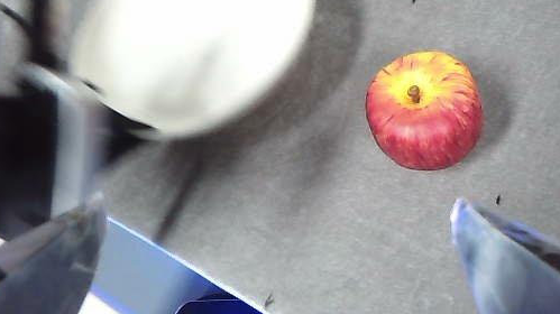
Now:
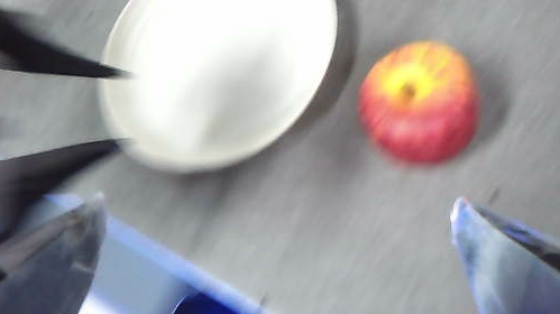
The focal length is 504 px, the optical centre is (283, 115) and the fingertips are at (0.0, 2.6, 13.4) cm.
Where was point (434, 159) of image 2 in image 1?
[439, 162]
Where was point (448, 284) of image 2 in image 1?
[452, 284]
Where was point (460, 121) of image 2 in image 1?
[464, 126]
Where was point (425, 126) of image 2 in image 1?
[430, 129]
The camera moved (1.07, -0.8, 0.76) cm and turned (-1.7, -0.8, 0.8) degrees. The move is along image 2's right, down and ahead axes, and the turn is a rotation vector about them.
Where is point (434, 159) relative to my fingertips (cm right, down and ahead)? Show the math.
Match in image 1: (439, 162)
Lens distortion: small
Without the rotation = (439, 162) rotated by (1.7, 0.8, -0.8) degrees = (447, 145)
Disparity in y = 145 - 159 = -14 px
Pixels from centre = 145 - 115 = 30 px
Depth = (focal length * move down - pixels from centre * move ahead) / disparity = (504 * (-0.8) - 30 * 0.76) / (-14) = (-403.2 - 22.8) / (-14) = -426 / (-14) = 30.4 cm
Right of the camera = (x - centre x) * depth / focal length = (434 - 283) * 30.4 / 504 = 9.1 cm
Down from the camera = (y - centre y) * depth / focal length = (159 - 115) * 30.4 / 504 = 2.7 cm
Offset = (right, down, depth) - fingertips = (9.1, 2.7, 30.4) - (0.0, 2.6, 13.4) = (9.1, 0.1, 17.0) cm
Would the fingertips close on that exact spot? no
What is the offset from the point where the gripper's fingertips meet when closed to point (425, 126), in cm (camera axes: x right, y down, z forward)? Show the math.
Match in image 1: (430, 129)
Lens distortion: small
Without the rotation = (430, 129) rotated by (1.7, 0.8, -0.8) degrees = (438, 112)
Disparity in y = 112 - 126 = -14 px
Pixels from centre = 112 - 115 = -3 px
Depth = (focal length * move down - pixels from centre * move ahead) / disparity = (504 * (-0.8) - (-3) * 0.76) / (-14) = (-403.2 - (-2.28)) / (-14) = -400.92 / (-14) = 28.6 cm
Right of the camera = (x - centre x) * depth / focal length = (425 - 283) * 28.6 / 504 = 8.1 cm
Down from the camera = (y - centre y) * depth / focal length = (126 - 115) * 28.6 / 504 = 0.6 cm
Offset = (right, down, depth) - fingertips = (8.1, 0.6, 28.6) - (0.0, 2.6, 13.4) = (8.1, -2.0, 15.2) cm
Would the fingertips close on that exact spot? no
